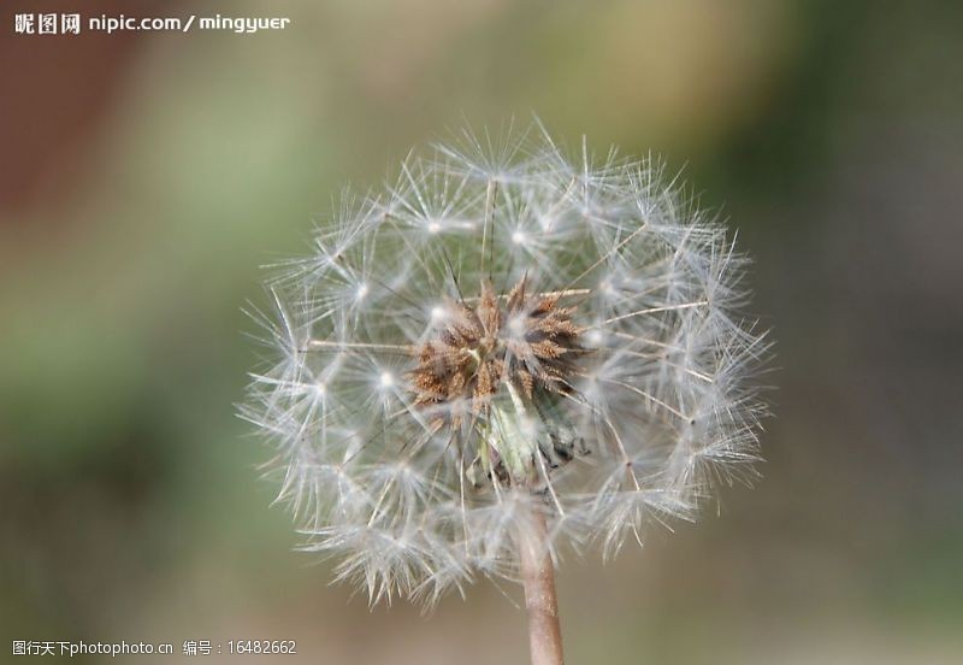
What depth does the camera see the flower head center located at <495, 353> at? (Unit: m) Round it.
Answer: Somewhere near 0.11 m.
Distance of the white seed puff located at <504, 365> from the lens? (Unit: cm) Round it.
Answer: Somewhere near 11 cm.
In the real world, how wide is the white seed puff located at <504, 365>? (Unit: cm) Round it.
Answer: 4 cm wide.
